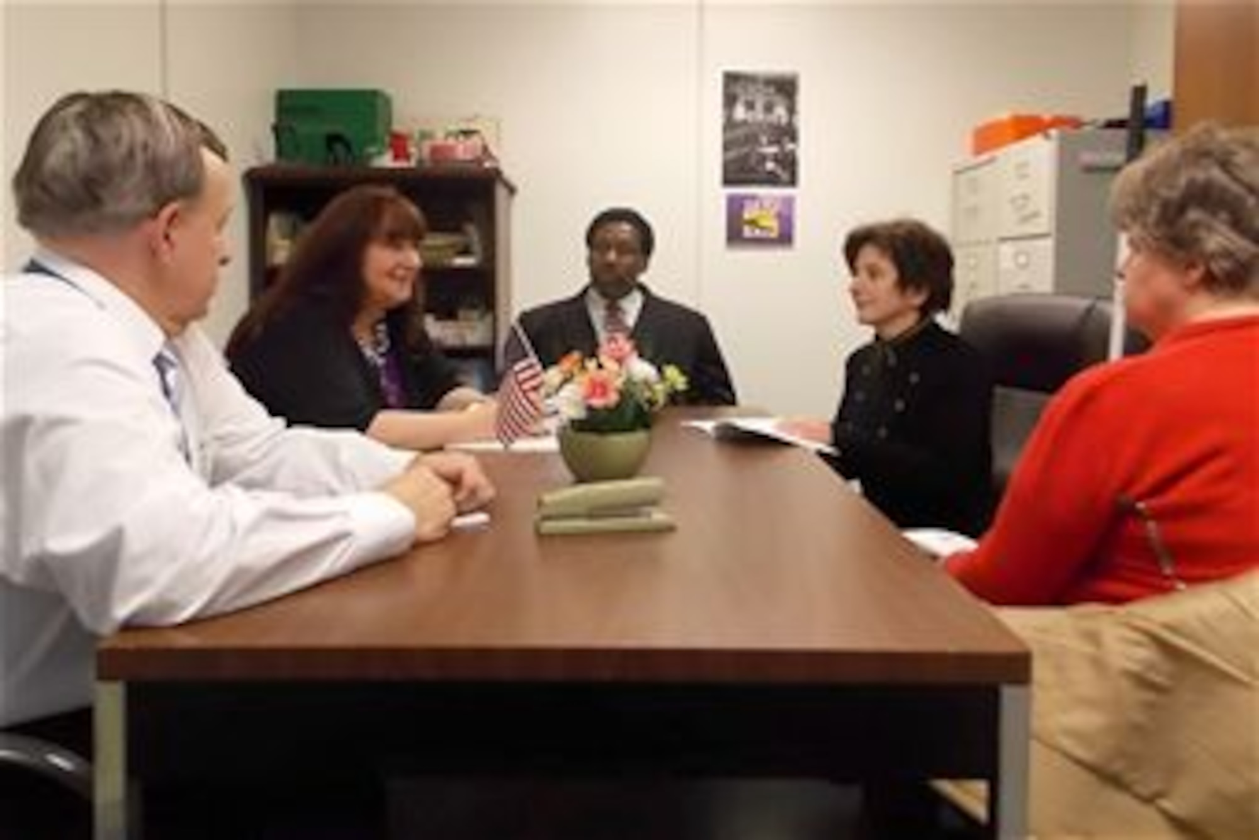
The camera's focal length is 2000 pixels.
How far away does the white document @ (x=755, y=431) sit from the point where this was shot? About 3.42 metres.
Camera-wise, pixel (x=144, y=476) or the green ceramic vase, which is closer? Pixel (x=144, y=476).
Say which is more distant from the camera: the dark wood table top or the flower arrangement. The flower arrangement.
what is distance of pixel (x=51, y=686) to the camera About 2.35 metres.
